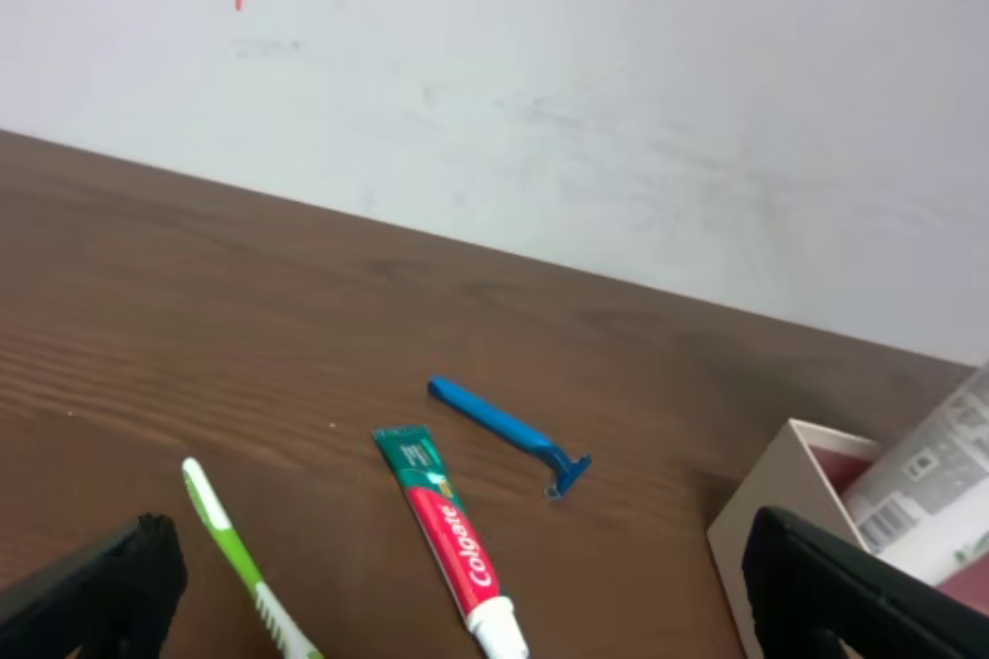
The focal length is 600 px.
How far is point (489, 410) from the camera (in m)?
0.375
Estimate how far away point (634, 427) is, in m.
0.422
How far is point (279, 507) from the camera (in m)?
0.292
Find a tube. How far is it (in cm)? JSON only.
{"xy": [405, 442], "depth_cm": 33.4}
